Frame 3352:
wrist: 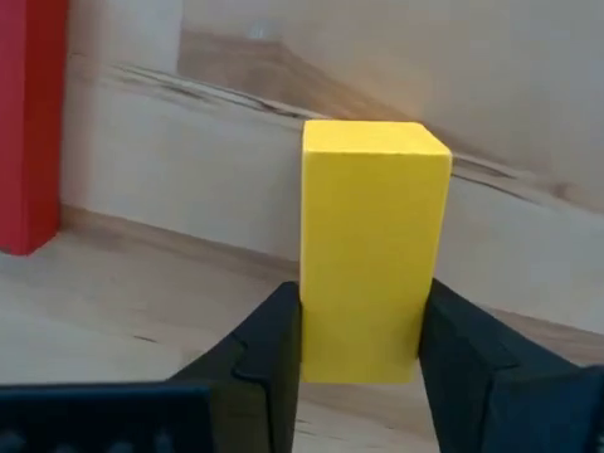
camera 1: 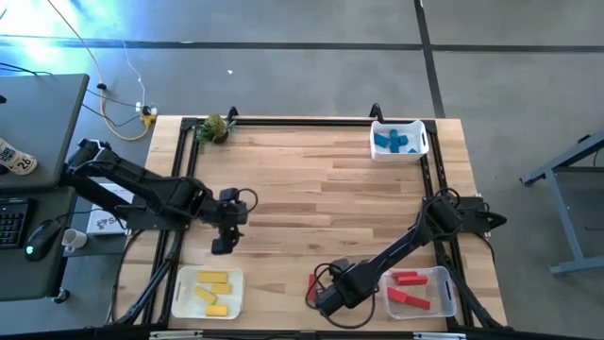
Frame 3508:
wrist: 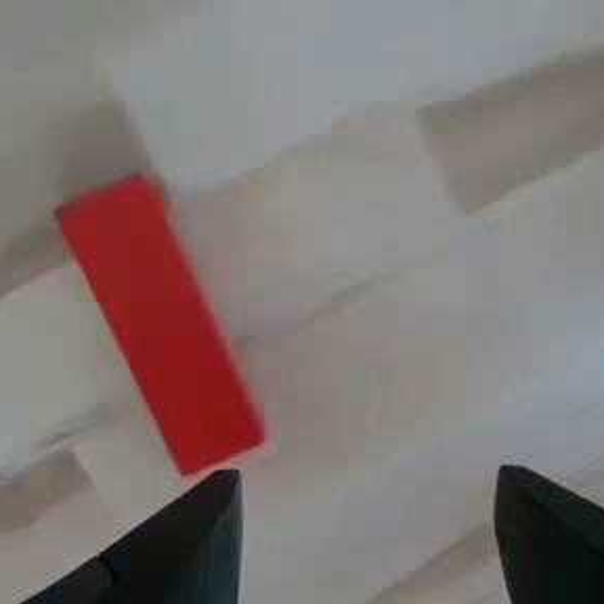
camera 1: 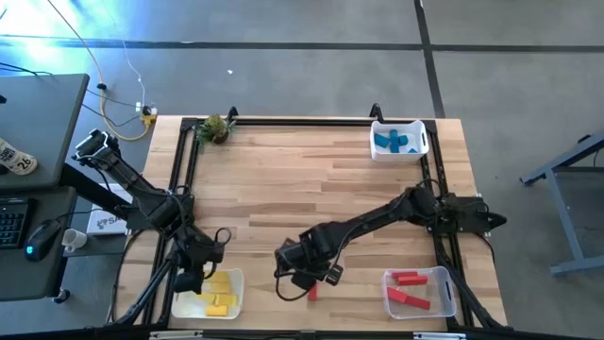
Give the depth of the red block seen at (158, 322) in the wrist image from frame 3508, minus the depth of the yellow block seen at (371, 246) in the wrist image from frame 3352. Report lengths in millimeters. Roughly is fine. 86 millimeters.
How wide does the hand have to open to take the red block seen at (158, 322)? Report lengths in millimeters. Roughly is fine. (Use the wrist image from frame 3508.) 25 millimeters.
